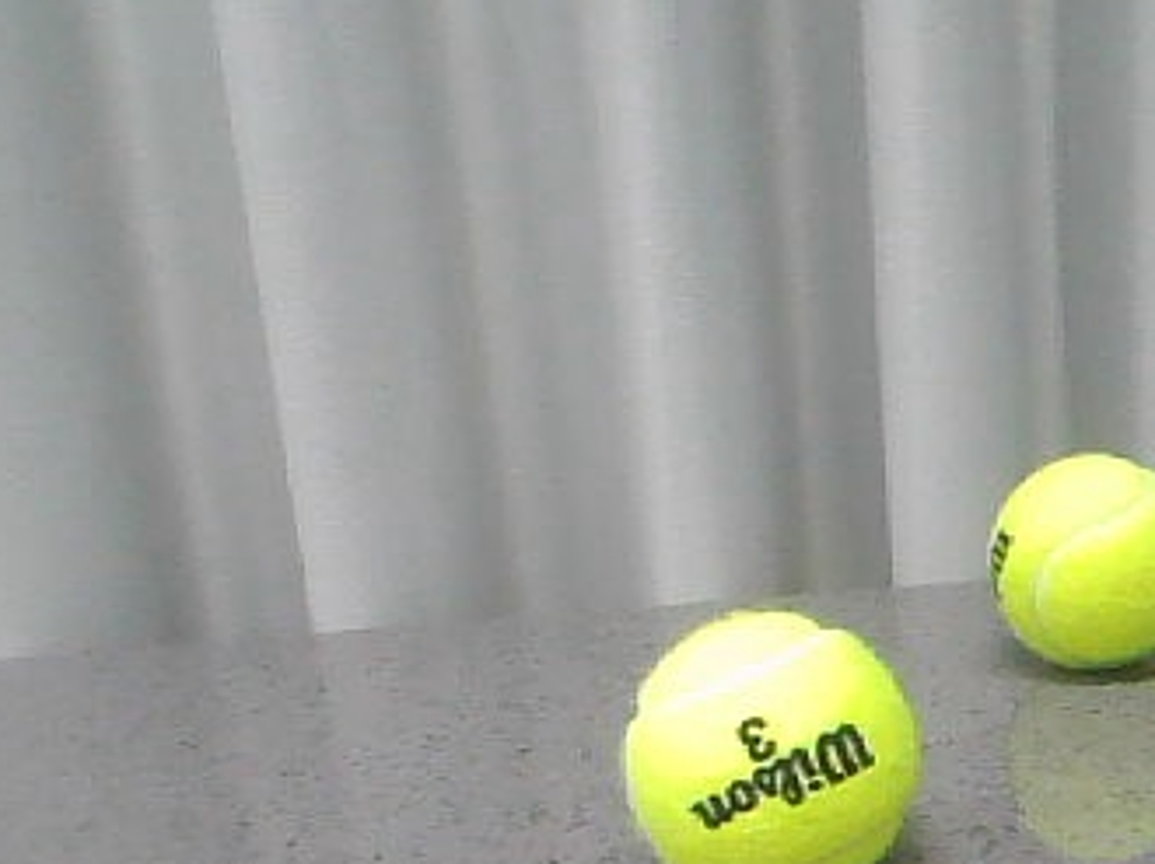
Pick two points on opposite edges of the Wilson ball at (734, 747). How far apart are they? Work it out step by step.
True size ≈ 6.8 cm
Edges: (630, 713), (912, 807)
Size in the image = √((912 - 630)² + (807 - 713)²) = 297 px
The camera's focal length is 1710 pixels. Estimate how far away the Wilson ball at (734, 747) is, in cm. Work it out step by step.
Depth = focal length · true size / size in the image = 1710 · 6.8 / 297 = 39.2 cm
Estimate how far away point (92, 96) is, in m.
0.63
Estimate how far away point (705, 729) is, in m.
0.38
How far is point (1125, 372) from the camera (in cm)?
66.8
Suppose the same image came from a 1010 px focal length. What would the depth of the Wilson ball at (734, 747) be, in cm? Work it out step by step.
Depth = focal length · true size / size in the image = 1010 · 6.8 / 297 = 23.1 cm
